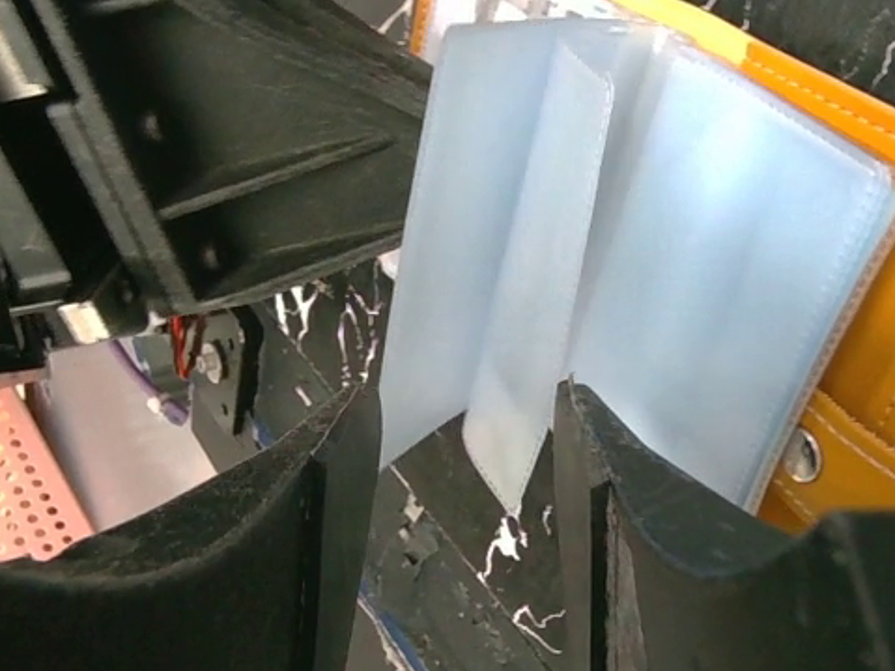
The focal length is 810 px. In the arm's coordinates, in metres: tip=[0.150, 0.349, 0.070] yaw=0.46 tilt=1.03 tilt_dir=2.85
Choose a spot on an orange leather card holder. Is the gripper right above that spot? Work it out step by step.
Orange leather card holder: pixel (873, 458)
Going straight down, the gripper lands at: (575, 365)
Error right in the image ≈ 0.061 m
Error up in the image ≈ -0.001 m
Image right, in the arm's axes = (cos(yaw), sin(yaw)) = (cos(0.46), sin(0.46)) = (0.896, 0.444)
Image up, in the arm's axes = (-sin(yaw), cos(yaw)) = (-0.444, 0.896)
Move = error right × image right + error up × image up = 0.061 × (0.896, 0.444) + (-0.001) × (-0.444, 0.896) = (0.055, 0.026) m
Goal = tip + move = (0.150, 0.349) + (0.055, 0.026) = (0.205, 0.375) m
Distance to move = √(0.055² + 0.026²) = 0.061 m
Lined up (within 0.02 m)? 0.061 ≥ 0.02, so no
